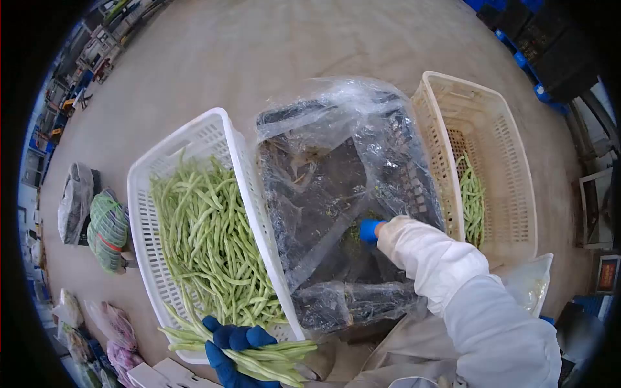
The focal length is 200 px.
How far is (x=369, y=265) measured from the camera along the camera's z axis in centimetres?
59.7

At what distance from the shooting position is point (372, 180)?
527mm

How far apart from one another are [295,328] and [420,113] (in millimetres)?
658

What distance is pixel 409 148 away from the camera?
421mm

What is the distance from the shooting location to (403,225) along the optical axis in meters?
0.378

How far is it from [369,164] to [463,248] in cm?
33.8

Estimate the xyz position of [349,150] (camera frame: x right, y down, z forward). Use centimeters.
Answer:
(7.3, -15.4, 55.4)

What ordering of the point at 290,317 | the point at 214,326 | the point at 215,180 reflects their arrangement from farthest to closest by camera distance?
the point at 215,180 > the point at 290,317 > the point at 214,326

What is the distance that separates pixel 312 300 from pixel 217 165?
52.2cm

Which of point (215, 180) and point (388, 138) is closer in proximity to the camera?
point (388, 138)

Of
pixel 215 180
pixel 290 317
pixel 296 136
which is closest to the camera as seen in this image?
pixel 290 317

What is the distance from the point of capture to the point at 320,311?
0.363 m

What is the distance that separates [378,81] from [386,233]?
0.376 metres

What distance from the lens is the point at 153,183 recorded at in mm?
456

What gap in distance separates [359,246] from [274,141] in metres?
0.427

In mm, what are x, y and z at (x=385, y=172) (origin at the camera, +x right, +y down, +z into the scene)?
(162, -84, 499)

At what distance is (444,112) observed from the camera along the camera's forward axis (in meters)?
0.616

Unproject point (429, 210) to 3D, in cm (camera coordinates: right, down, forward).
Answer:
(23.6, 1.4, 40.0)

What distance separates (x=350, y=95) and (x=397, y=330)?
620mm

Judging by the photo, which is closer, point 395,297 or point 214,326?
point 214,326

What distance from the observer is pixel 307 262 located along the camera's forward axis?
0.407m

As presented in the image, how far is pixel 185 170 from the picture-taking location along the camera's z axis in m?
0.532
